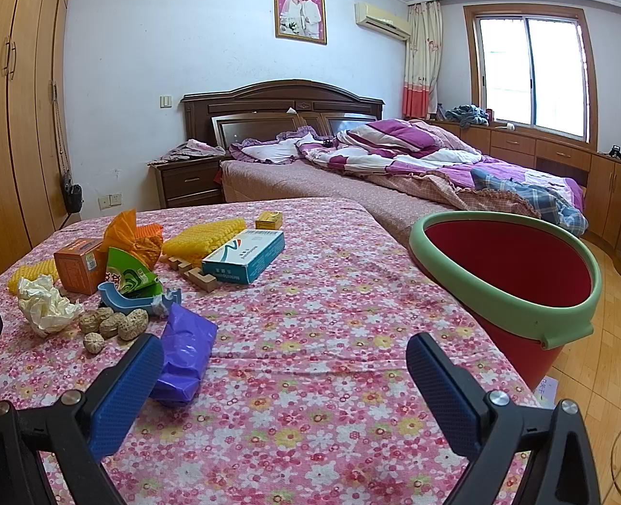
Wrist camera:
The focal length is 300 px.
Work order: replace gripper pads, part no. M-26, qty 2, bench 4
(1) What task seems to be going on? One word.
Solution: Tidying
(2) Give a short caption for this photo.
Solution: Robot grippers at a cluttered bedroom table
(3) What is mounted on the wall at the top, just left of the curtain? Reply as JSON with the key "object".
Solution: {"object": "air conditioner"}
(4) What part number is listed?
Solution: Part no. M-26
(5) Which object lies further away from the lens, the spot at column 187, row 318 or the spot at column 122, row 272?
Solution: spot at column 122, row 272
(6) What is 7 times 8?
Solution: Seven times eight is 56.
